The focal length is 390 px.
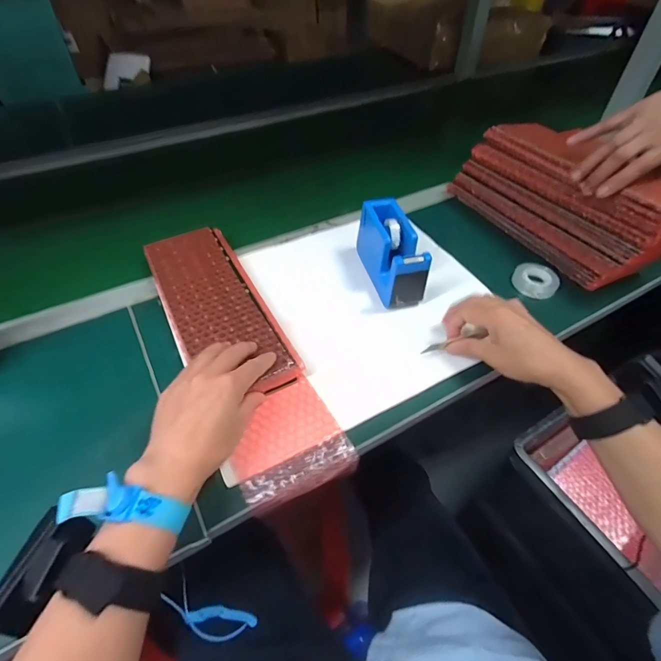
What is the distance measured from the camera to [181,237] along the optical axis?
545mm

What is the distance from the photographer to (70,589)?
0.755ft

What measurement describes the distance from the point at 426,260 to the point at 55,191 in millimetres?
803

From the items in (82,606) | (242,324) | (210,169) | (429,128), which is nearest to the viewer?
(82,606)

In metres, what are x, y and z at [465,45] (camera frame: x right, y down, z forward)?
(0.368, -0.774, 1.058)

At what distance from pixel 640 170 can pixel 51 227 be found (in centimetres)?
101.1

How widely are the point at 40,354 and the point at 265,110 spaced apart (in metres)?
1.547

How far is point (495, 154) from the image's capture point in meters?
0.585

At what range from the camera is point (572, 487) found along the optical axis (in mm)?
658

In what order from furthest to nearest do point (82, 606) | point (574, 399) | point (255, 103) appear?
1. point (255, 103)
2. point (574, 399)
3. point (82, 606)

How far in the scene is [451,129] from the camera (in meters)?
1.161

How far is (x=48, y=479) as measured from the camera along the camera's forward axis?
0.468 meters

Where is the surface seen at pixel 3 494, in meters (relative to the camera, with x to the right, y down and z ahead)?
(-0.353, 0.177, 0.419)

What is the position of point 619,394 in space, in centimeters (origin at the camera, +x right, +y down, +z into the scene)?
(25.5, 5.7, 34.3)

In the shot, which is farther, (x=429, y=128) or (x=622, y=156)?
(x=429, y=128)

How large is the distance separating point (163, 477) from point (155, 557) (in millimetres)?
50

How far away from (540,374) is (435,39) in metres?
1.094

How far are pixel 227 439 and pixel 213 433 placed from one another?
1.6cm

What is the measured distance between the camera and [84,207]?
85.2 centimetres

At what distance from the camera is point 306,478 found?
352mm

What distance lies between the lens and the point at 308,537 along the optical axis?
90.2 cm

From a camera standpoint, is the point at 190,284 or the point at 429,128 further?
the point at 429,128

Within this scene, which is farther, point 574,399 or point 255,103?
point 255,103
